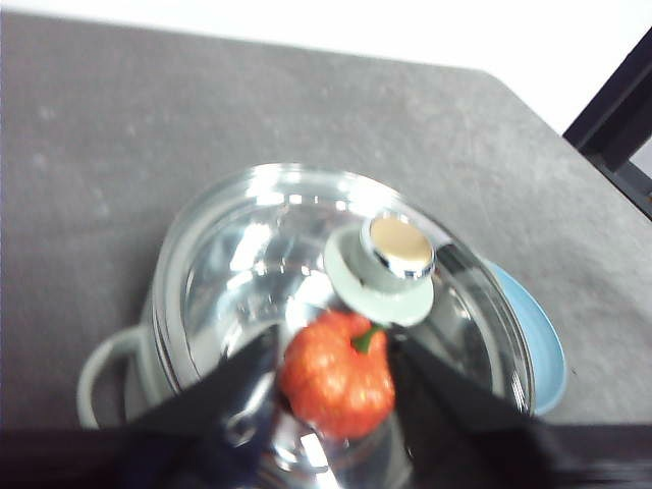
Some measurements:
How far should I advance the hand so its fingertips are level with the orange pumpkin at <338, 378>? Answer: roughly 12.7 centimetres
